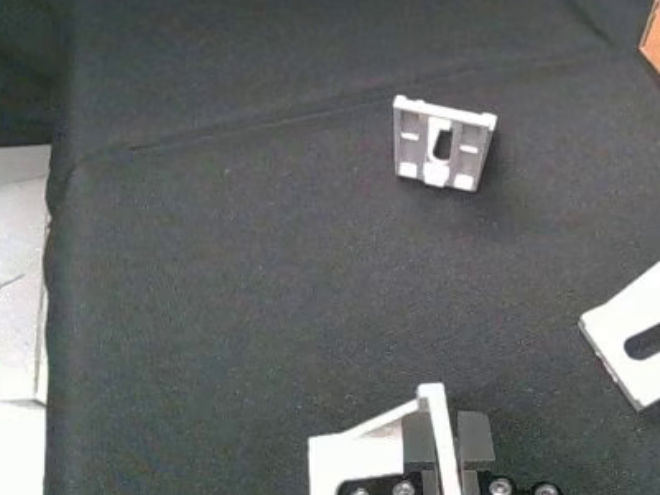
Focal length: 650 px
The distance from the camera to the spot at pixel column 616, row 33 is thirty centimetres.
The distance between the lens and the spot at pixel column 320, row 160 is twenty-seven centimetres.
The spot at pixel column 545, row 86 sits twenty-eight centimetres from the camera.
